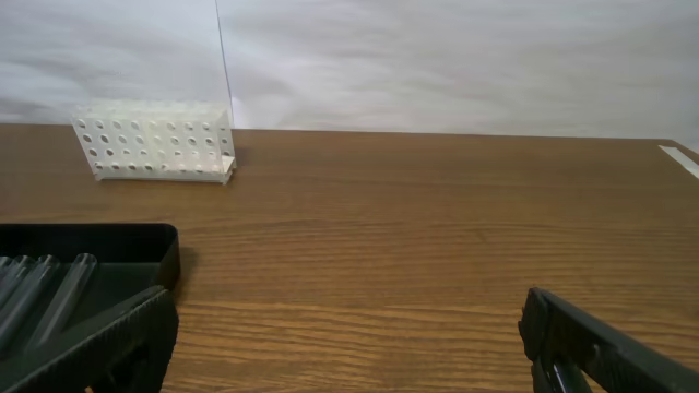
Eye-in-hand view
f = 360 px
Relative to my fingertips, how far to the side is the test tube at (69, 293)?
left: 24.9 cm

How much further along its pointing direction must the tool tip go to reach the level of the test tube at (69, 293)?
about 15.9 cm

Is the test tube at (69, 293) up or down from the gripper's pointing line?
down

